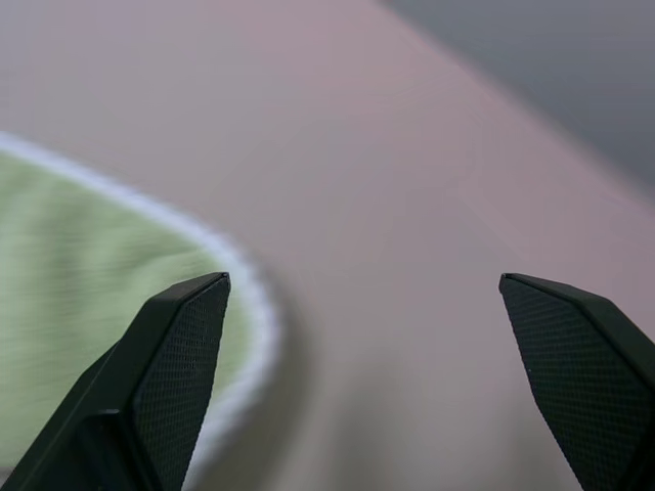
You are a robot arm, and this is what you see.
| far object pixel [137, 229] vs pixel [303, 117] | pixel [303, 117] |
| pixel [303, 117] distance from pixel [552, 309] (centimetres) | 20.9 |
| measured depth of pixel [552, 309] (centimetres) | 8.1 |
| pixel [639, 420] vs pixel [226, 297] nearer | pixel [639, 420] |
